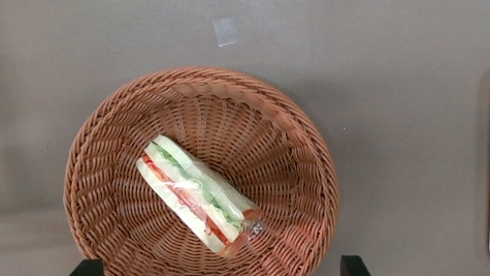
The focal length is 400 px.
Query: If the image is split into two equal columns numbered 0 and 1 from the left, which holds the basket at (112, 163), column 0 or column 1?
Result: Column 0
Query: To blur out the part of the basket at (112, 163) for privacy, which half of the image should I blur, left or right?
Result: Left
